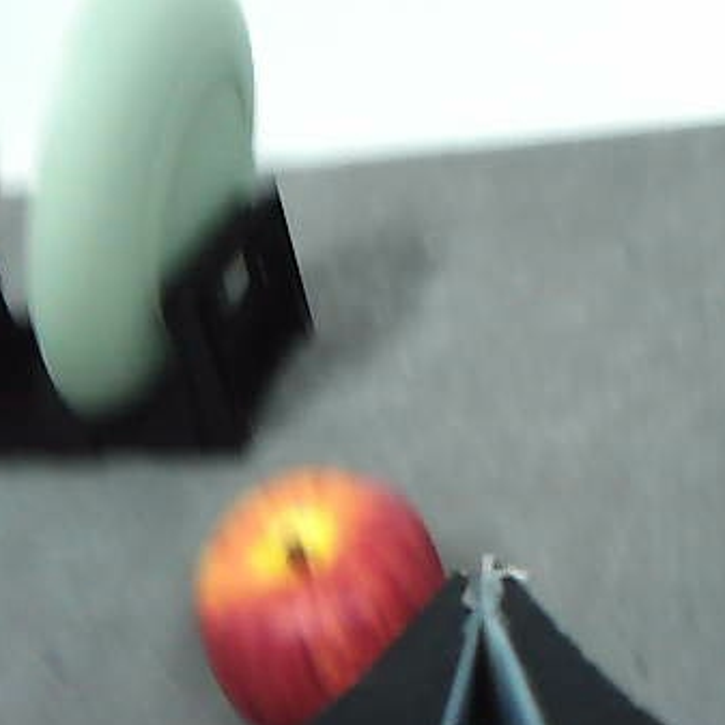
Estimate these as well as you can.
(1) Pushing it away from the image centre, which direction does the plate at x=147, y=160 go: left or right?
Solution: left
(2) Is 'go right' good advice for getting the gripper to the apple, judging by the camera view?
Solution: no
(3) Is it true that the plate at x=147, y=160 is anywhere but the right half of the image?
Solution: yes
